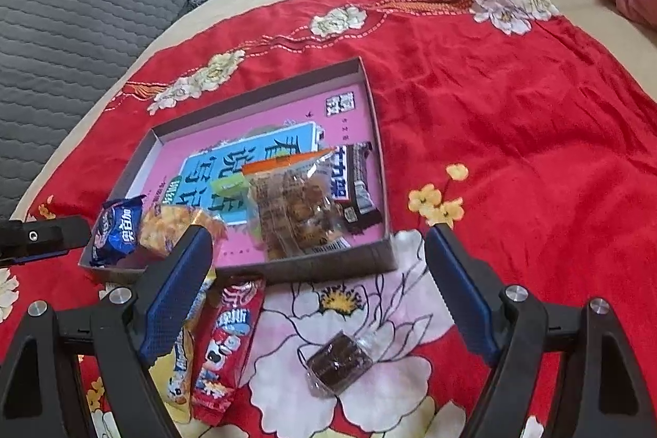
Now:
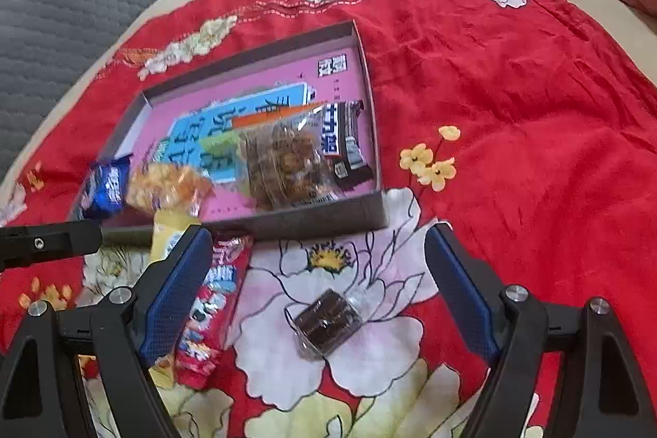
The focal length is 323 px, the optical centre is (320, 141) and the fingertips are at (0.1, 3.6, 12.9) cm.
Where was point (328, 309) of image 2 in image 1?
[339, 352]
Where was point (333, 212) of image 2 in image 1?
[343, 255]
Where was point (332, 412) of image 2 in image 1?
out of view
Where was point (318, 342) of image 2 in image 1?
[329, 383]
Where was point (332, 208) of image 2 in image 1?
[342, 252]
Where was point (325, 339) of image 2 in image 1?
[337, 380]
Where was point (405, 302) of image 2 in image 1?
[414, 343]
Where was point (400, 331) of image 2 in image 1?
[409, 370]
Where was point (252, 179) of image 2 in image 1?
[263, 225]
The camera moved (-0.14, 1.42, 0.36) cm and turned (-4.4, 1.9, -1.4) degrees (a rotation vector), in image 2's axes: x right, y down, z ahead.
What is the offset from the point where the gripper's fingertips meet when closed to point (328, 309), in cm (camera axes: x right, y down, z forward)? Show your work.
In image 1: (339, 352)
Lens distortion: too large to triangulate
Depth by eye ≈ 14.5 cm
Right of the camera ≈ 0.4 cm
Down from the camera ≈ 8.4 cm
From the fingertips = (right, down, depth) - fingertips = (0.4, 8.4, 14.5) - (0.1, 3.6, 12.9) = (0.3, 4.8, 1.6) cm
Between the fingers? no
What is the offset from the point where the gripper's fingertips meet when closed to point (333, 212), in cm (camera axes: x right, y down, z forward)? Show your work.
In image 1: (343, 255)
Lens distortion: too large to triangulate
Depth by eye ≈ 18.0 cm
Right of the camera = (x - centre x) × depth / focal length = (333 - 320) × 18.0 / 323 = 0.7 cm
Down from the camera = (y - centre y) × depth / focal length = (212 - 141) × 18.0 / 323 = 4.0 cm
From the fingertips = (right, down, depth) - fingertips = (0.7, 4.0, 18.0) - (0.1, 3.6, 12.9) = (0.6, 0.4, 5.1) cm
Between the fingers? no
